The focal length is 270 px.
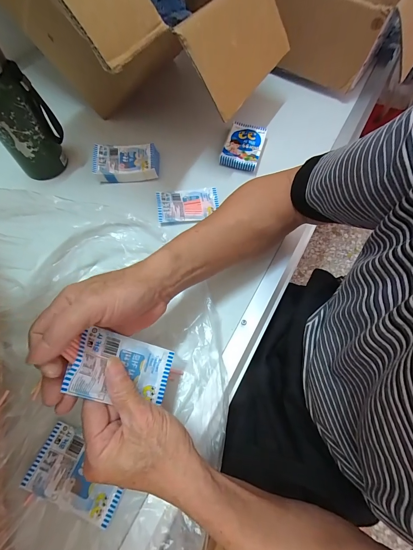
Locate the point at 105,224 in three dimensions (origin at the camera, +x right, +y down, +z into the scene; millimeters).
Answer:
(-159, -80, 418)

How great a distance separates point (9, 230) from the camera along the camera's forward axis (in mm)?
318

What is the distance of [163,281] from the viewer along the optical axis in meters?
0.261

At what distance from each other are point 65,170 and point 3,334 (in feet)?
1.035

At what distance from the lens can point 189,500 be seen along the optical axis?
220mm

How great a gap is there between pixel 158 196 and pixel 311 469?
0.451 meters

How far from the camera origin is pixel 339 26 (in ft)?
2.710

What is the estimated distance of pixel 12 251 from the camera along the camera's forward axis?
1.077 ft

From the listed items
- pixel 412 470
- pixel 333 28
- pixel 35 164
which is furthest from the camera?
pixel 333 28

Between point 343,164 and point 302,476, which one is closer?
point 343,164

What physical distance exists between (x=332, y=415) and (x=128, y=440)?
235 mm

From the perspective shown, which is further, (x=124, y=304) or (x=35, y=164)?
(x=35, y=164)

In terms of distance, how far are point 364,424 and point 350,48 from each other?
4.050 feet

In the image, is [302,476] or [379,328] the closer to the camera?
[379,328]

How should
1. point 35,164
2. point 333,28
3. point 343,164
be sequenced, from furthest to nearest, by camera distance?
1. point 333,28
2. point 35,164
3. point 343,164

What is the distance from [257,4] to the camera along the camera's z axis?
0.448m

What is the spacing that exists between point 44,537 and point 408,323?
40.7 centimetres

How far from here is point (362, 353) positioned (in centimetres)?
27.1

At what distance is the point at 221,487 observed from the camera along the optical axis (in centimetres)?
23.5

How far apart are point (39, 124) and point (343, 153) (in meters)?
0.427

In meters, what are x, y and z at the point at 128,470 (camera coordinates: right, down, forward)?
(-0.063, 0.158, 0.215)

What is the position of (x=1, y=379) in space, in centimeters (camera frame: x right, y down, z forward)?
(-24.3, 12.4, 31.4)

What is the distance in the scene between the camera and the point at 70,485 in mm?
289
